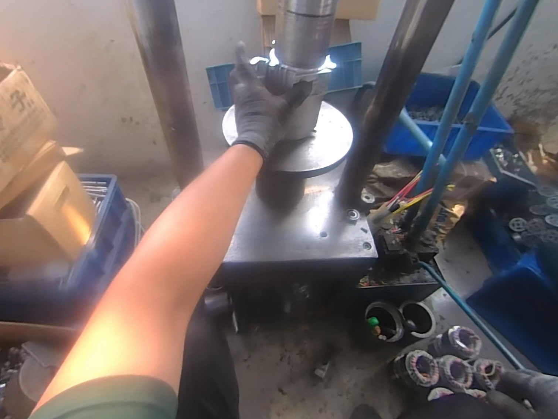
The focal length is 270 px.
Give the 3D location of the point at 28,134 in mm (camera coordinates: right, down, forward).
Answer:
(-519, -156, 562)

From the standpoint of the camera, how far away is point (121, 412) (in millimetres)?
177

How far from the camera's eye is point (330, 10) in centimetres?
38.3

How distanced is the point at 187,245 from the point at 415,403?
0.82 metres

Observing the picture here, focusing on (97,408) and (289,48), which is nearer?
(97,408)

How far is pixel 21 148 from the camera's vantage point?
548mm

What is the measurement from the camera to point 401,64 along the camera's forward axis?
0.45 m

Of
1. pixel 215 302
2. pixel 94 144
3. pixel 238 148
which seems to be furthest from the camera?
pixel 94 144

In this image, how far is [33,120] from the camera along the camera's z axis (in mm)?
570

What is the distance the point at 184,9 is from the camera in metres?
0.82

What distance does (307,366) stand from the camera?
2.728ft

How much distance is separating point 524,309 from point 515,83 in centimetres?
87.3

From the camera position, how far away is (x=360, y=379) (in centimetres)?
81.9

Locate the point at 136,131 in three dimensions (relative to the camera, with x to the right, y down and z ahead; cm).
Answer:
(-58.3, -32.0, 110.9)

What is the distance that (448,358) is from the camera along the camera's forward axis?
0.74m

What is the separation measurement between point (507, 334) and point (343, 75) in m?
1.02

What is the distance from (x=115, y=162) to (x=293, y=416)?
45.55 inches

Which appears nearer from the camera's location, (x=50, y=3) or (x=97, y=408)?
(x=97, y=408)

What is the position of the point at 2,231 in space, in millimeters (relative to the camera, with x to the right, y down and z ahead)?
(-560, 44, 549)

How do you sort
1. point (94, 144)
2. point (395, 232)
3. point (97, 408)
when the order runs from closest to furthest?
point (97, 408) → point (395, 232) → point (94, 144)

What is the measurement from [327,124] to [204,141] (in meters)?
0.70

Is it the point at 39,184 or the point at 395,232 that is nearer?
the point at 39,184

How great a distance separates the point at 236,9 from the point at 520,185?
1197 millimetres
